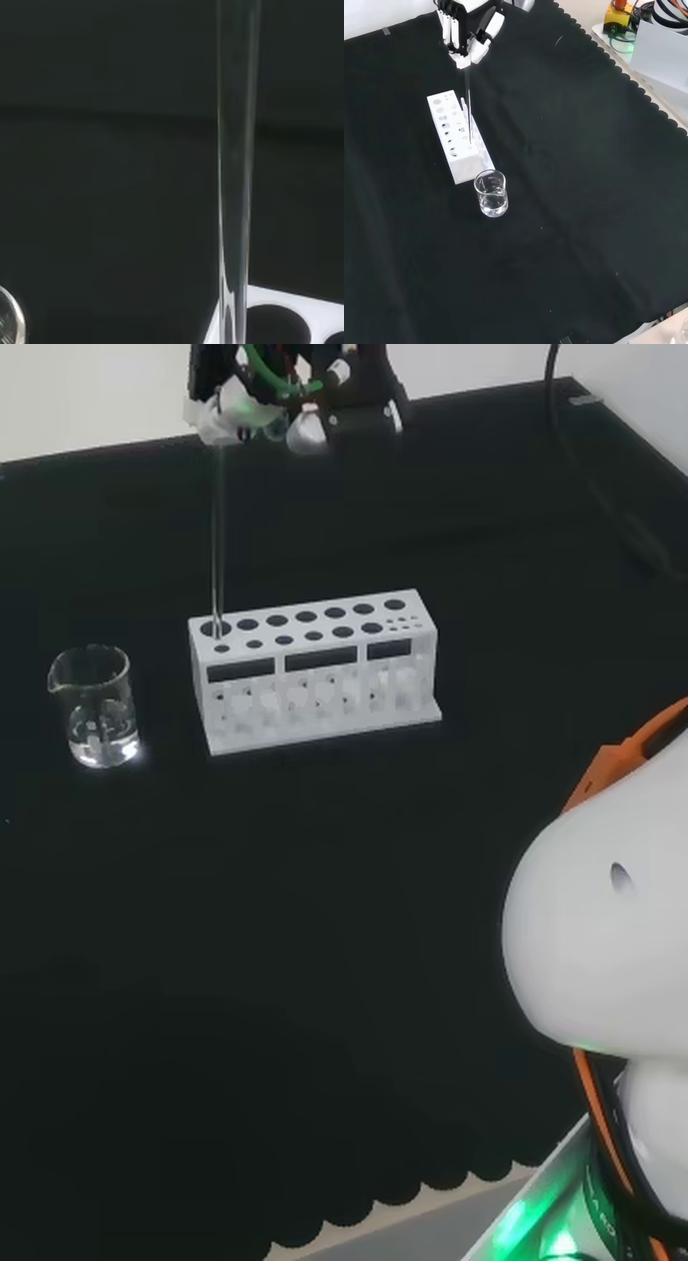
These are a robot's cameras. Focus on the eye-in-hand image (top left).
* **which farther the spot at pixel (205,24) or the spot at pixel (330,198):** The spot at pixel (205,24)
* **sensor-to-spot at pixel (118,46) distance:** 63.0 cm
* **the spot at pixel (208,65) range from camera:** 60.6 cm
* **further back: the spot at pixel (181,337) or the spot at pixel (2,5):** The spot at pixel (2,5)
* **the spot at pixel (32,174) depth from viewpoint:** 53.9 cm
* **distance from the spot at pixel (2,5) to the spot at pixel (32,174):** 20.2 cm
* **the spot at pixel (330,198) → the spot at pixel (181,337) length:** 12.6 cm
